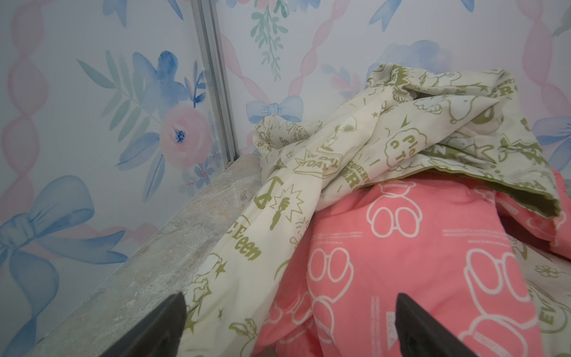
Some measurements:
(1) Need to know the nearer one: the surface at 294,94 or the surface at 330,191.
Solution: The surface at 330,191
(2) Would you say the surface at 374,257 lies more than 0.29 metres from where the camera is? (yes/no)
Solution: No
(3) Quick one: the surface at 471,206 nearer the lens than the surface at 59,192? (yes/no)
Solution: Yes
